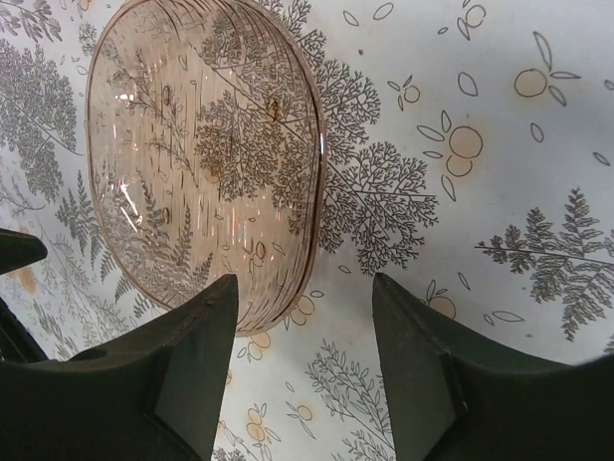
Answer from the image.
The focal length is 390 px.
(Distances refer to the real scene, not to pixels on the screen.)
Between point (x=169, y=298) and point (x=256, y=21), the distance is 15.6 centimeters.
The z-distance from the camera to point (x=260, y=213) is 18.0 centimeters.
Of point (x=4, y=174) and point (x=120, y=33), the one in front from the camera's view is point (x=120, y=33).
